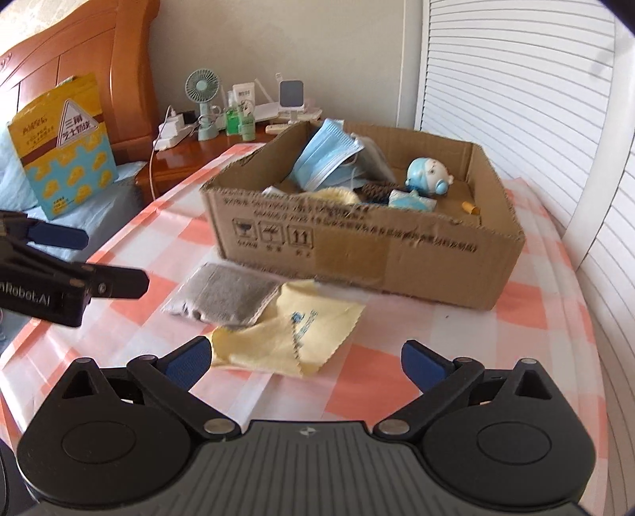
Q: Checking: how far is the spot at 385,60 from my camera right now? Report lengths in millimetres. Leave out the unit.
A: 767
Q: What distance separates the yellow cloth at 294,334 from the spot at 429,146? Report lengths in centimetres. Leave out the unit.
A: 31.9
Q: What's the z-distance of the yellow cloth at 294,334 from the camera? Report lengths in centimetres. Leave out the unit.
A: 20.6
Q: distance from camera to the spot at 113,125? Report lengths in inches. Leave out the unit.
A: 26.5
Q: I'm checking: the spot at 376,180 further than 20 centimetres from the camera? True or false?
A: True
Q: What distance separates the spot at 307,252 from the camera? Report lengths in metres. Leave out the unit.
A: 0.232
